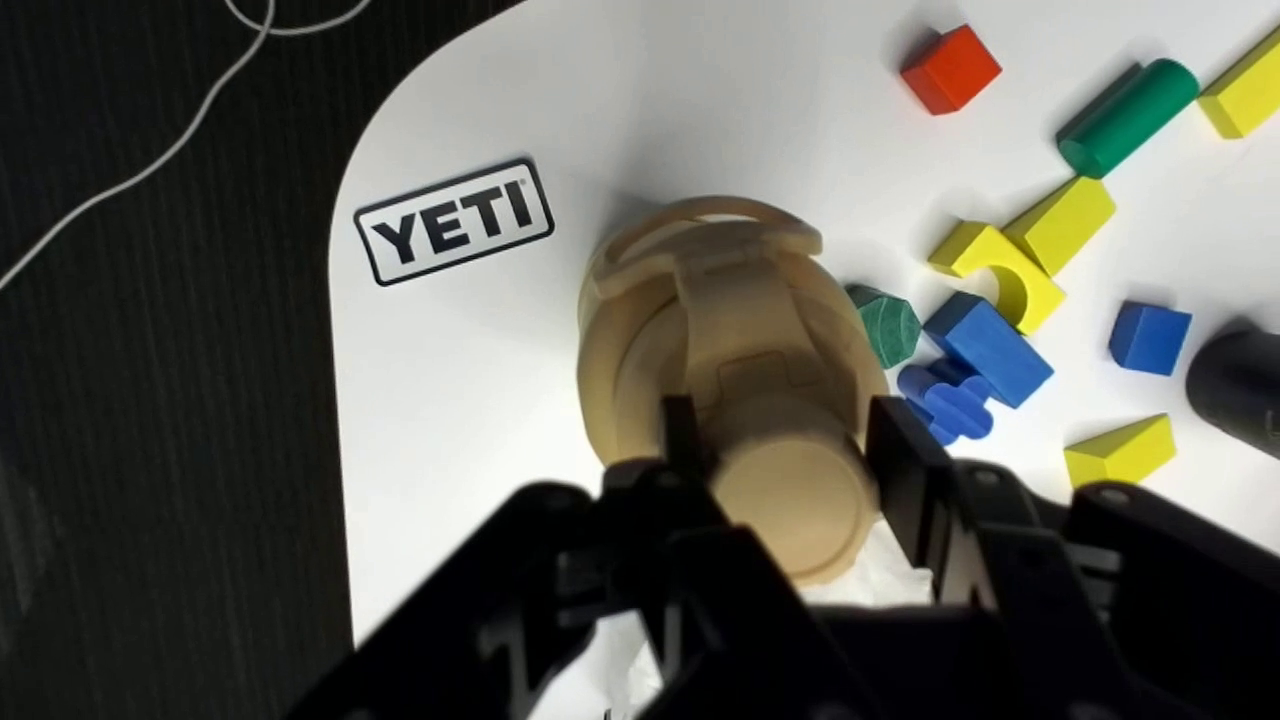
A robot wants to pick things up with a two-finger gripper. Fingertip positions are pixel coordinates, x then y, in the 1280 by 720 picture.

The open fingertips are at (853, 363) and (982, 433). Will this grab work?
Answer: No

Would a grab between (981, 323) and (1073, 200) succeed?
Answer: No

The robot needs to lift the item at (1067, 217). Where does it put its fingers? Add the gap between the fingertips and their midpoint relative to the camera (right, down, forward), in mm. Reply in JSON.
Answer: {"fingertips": [[949, 207], [1079, 268]], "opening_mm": 84, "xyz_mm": [204, -69, 404]}

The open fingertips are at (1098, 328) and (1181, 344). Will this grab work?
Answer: Yes

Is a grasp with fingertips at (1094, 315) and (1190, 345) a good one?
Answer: Yes

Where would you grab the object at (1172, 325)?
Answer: [[1138, 392], [1145, 275]]

